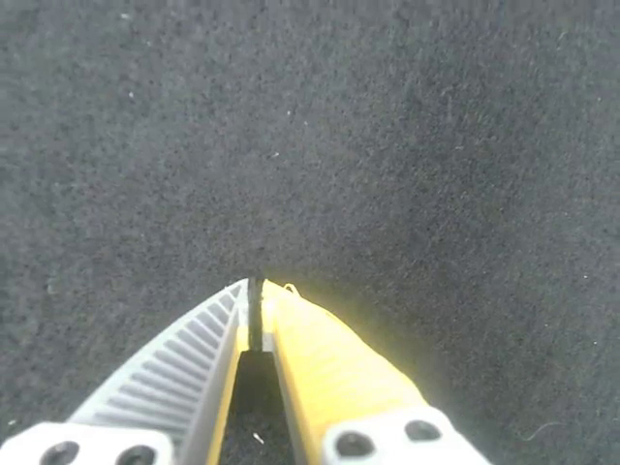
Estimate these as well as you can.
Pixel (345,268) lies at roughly 150 millimetres from the camera.
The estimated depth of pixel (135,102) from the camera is 123 millimetres.
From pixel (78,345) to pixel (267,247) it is 60 millimetres.
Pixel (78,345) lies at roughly 120 millimetres from the camera.
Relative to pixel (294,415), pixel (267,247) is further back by 56 millimetres.
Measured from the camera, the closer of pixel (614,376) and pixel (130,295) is pixel (130,295).
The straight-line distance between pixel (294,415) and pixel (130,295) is 63 millimetres.
